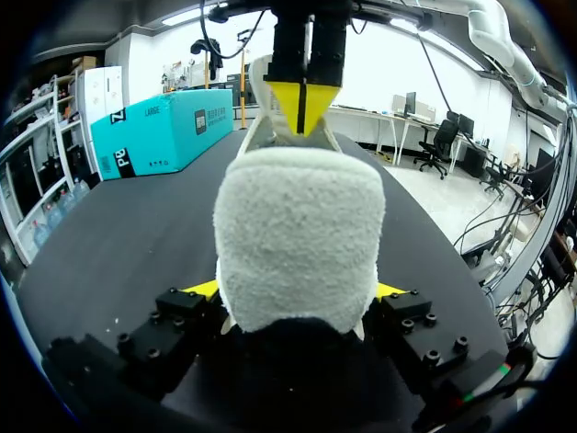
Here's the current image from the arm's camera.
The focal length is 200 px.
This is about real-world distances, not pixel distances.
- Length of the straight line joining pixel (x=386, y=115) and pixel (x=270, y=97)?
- ~289.1 cm
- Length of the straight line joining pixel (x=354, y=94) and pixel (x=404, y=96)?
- ~96.6 cm
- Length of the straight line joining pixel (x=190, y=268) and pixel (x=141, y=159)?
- ~31.1 cm
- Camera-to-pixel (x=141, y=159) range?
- That's 30.3 cm.
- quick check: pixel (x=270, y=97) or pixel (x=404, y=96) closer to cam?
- It looks like pixel (x=270, y=97) is nearer.
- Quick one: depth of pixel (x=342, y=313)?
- Estimated at 6.1 cm.
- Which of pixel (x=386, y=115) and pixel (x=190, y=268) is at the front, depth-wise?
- Looks like pixel (x=190, y=268).
